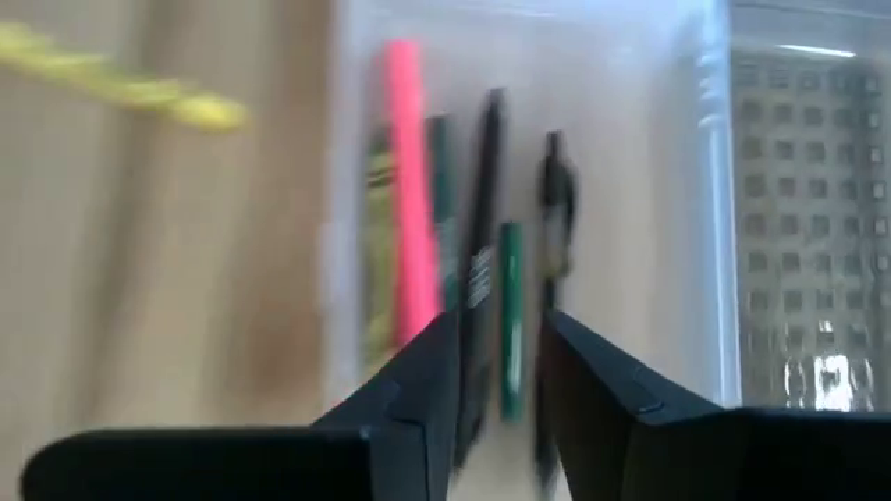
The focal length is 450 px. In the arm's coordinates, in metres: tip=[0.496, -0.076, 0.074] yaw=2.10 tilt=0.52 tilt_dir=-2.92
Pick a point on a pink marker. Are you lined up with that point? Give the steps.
Pink marker: pixel (419, 306)
Spot straight below the gripper: (453, 322)
Error right in the picture ≈ -0.014 m
Error up in the picture ≈ 0.006 m
Picture right, in the arm's axes = (cos(yaw), sin(yaw)) = (cos(2.10), sin(2.10)) = (-0.505, 0.863)
Picture up, in the arm's axes = (-sin(yaw), cos(yaw)) = (-0.863, -0.505)
Move = error right * picture right + error up * picture up = -0.014 * (-0.505, 0.863) + 0.006 * (-0.863, -0.505) = (0.002, -0.015) m
New position = tip + move = (0.496, -0.076) + (0.002, -0.015) = (0.498, -0.091) m
Distance to move = sqrt(0.002^2 + (-0.015)^2) = 0.015 m
Lined up (within 0.02 m)? 0.015 < 0.02, so yes
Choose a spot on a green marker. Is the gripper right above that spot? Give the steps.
Green marker: pixel (511, 235)
Spot straight below the gripper: (453, 322)
Error right in the picture ≈ 0.019 m
Error up in the picture ≈ 0.033 m
Picture right, in the arm's axes = (cos(yaw), sin(yaw)) = (cos(2.10), sin(2.10)) = (-0.505, 0.863)
Picture up, in the arm's axes = (-sin(yaw), cos(yaw)) = (-0.863, -0.505)
Move = error right * picture right + error up * picture up = 0.019 * (-0.505, 0.863) + 0.033 * (-0.863, -0.505) = (-0.038, 0.000) m
New position = tip + move = (0.496, -0.076) + (-0.038, 0.000) = (0.458, -0.076) m
Distance to move = sqrt((-0.038)^2 + 0.000^2) = 0.038 m
Lined up (within 0.02 m)? 0.038 >= 0.02, so no
